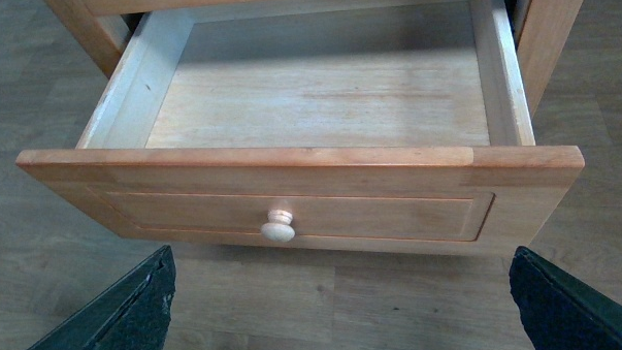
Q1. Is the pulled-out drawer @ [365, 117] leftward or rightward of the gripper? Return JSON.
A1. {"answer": "right"}

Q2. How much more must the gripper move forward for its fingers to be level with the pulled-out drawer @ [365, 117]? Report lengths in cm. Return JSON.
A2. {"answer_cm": 28.3}

